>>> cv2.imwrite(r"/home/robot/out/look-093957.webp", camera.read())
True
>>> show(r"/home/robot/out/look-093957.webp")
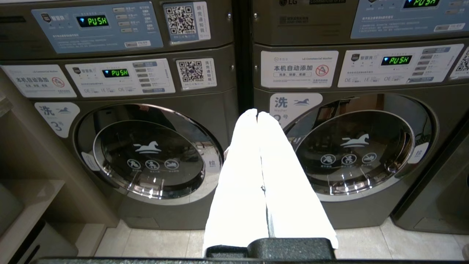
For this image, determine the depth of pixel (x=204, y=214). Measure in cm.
118.4cm
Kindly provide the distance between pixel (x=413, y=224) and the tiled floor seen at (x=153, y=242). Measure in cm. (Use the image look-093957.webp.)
132.9cm
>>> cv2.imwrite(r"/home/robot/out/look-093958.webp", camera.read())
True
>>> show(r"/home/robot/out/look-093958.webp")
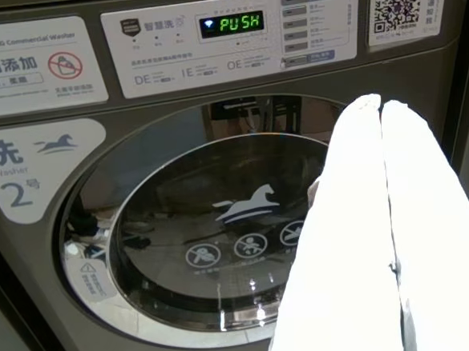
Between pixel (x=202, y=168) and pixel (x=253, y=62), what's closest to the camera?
pixel (x=253, y=62)
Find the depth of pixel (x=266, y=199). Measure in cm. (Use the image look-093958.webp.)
80.4cm
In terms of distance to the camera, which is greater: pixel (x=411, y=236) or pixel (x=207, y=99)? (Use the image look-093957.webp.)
pixel (x=411, y=236)
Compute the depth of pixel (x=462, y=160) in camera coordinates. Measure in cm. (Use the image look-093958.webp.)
83.3cm
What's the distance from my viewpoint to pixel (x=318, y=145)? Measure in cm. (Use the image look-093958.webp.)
74.5cm
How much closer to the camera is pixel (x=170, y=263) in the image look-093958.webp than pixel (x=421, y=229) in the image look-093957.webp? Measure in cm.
32.0cm
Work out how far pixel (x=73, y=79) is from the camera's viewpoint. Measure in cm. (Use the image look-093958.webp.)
60.3cm
